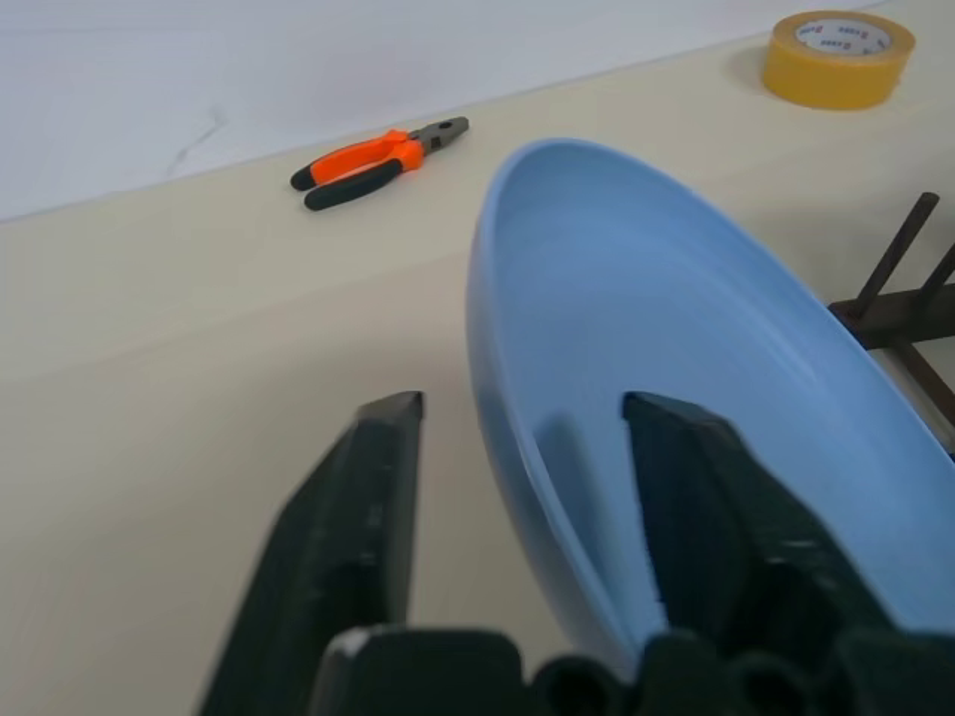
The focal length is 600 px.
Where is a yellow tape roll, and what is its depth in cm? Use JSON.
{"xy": [830, 60], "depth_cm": 45.9}
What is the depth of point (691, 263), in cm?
21.9
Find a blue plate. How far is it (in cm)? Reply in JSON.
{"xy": [615, 284], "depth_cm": 19.0}
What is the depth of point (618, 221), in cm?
19.9
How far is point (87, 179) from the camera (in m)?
0.455
